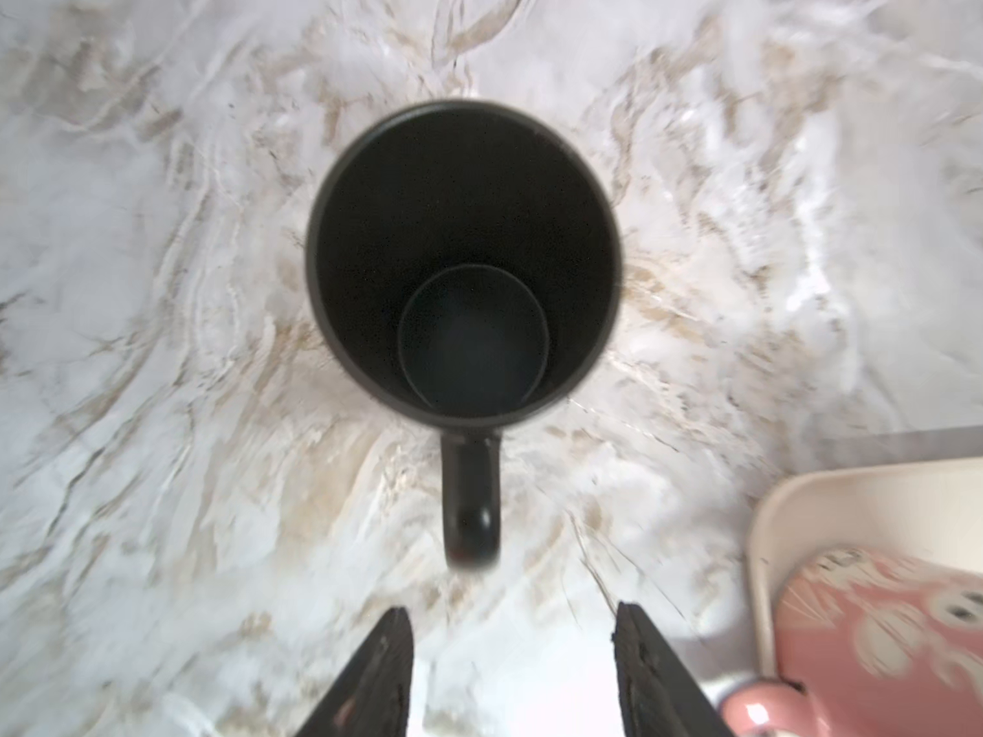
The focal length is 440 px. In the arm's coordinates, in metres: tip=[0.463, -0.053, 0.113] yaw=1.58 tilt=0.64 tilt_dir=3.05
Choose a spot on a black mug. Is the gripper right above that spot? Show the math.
Black mug: pixel (424, 283)
Where the gripper would land: (494, 551)
Gap right in the image ≈ -0.033 m
Gap up in the image ≈ 0.110 m
Image right, in the arm's axes = (cos(yaw), sin(yaw)) = (cos(1.58), sin(1.58)) = (-0.009, 1.000)
Image up, in the arm's axes = (-sin(yaw), cos(yaw)) = (-1.000, -0.009)
Move = gap right × image right + gap up × image up = -0.033 × (-0.009, 1.000) + 0.110 × (-1.000, -0.009) = (-0.110, -0.034) m
Target = tip + move = (0.463, -0.053) + (-0.110, -0.034) = (0.353, -0.087) m
Distance to move = √((-0.110)² + (-0.034)²) = 0.115 m
Lined up (within 0.02 m)? 0.115 ≥ 0.02, so no
